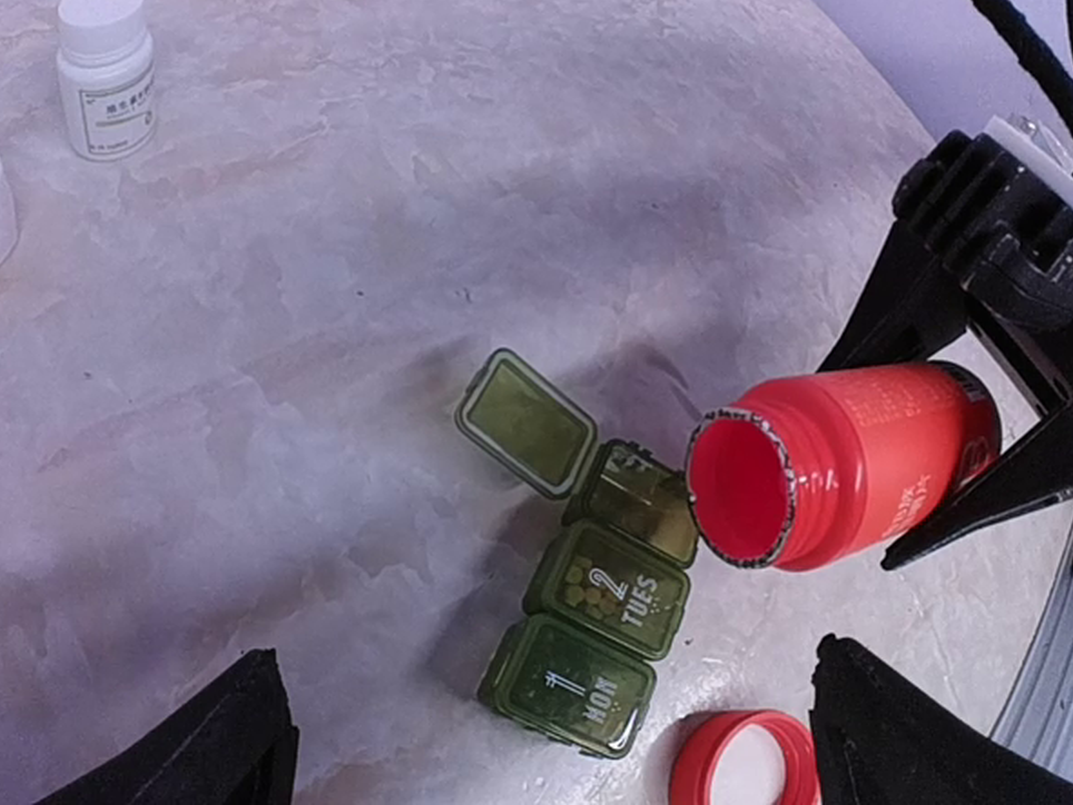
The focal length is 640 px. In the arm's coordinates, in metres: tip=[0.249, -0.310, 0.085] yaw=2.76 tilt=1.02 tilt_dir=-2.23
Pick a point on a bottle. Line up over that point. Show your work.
Bottle: pixel (108, 46)
Spot straight below the gripper: (432, 689)
Gap right in the image ≈ -0.130 m
Gap up in the image ≈ 0.154 m
Image right, in the arm's axes = (cos(yaw), sin(yaw)) = (cos(2.76), sin(2.76)) = (-0.928, 0.372)
Image up, in the arm's axes = (-sin(yaw), cos(yaw)) = (-0.372, -0.928)
Move = gap right × image right + gap up × image up = -0.130 × (-0.928, 0.372) + 0.154 × (-0.372, -0.928) = (0.063, -0.191) m
New position = tip + move = (0.249, -0.310) + (0.063, -0.191) = (0.312, -0.501) m
Length of the move = √(0.063² + (-0.191)²) = 0.201 m
Already lined up (within 0.02 m)? 0.201 ≥ 0.02, so no
